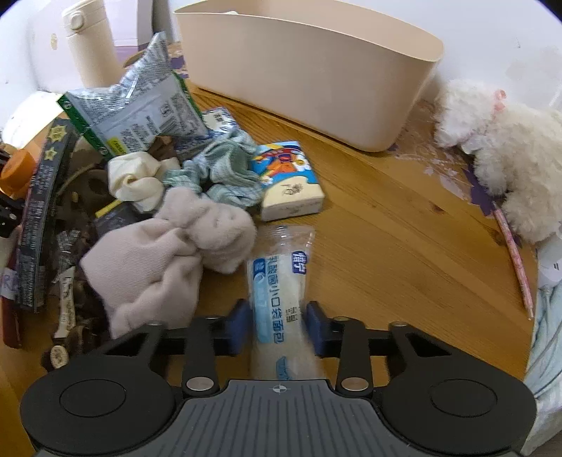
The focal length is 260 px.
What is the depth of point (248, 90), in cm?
20.9
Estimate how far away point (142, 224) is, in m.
0.119
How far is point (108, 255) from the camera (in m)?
0.106
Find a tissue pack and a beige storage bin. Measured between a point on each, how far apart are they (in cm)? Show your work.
Tissue pack: pixel (288, 183), depth ≈ 17.9 cm
Beige storage bin: pixel (316, 81), depth ≈ 17.7 cm
Offset across the image ≈ 9.1 cm
Depth offset = 17.9 - 17.7 = 0.2 cm
Distance = sqrt(offset across the image^2 + depth offset^2) = sqrt(9.1^2 + 0.2^2) = 9.1 cm
